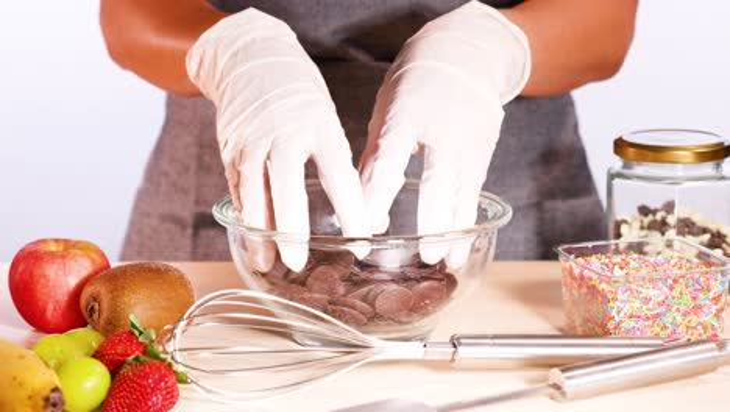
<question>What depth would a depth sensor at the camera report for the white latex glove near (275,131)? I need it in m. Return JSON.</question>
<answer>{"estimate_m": 1.35}</answer>
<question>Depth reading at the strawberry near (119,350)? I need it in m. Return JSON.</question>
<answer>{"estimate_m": 1.22}</answer>
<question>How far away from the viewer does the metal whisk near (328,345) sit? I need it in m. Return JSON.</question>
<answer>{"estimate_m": 1.32}</answer>
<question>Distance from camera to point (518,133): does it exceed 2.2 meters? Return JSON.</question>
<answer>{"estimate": false}</answer>
